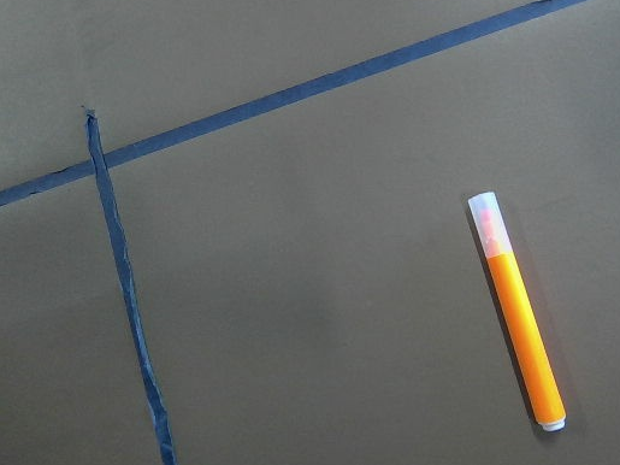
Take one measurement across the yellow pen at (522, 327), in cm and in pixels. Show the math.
Physical size ≈ 13.5 cm
Endpoints: (481, 193), (555, 430)
Size in the image = sqrt((555 - 481)^2 + (430 - 193)^2) = 248 px
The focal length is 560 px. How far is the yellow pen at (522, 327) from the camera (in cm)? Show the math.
Distance from the camera = focal length * physical size / size in the image = 560 * 13.5 / 248 = 30.5 cm
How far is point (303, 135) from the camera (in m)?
0.347
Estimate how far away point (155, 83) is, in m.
0.364
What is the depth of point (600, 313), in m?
0.313
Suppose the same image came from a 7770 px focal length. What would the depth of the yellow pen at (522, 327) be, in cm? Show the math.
Distance from the camera = focal length * physical size / size in the image = 7770 * 13.5 / 248 = 423.0 cm
